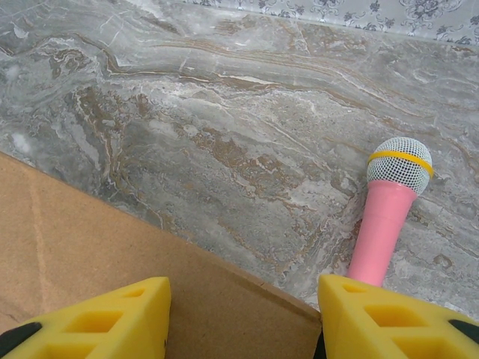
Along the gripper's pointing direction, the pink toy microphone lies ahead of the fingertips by 149 millimeters.
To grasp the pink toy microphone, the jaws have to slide right.
